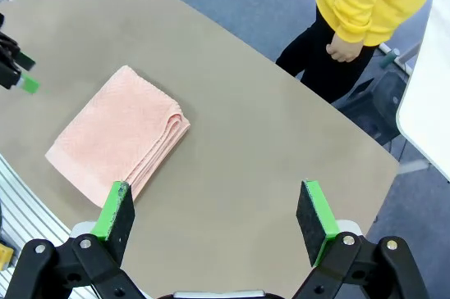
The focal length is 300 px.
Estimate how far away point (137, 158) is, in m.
0.570
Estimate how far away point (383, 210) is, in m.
1.506
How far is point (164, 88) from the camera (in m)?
0.675
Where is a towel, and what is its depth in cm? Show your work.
Pixel: (120, 137)
Edge pixels: (83, 108), (154, 169)
Apparent size = √((154 - 83)² + (169 - 108)²) = 94 px
True size ≈ 19.6 cm
Depth = focal length × true size / apparent size = 300 × 19.6 / 94 = 62.6 cm
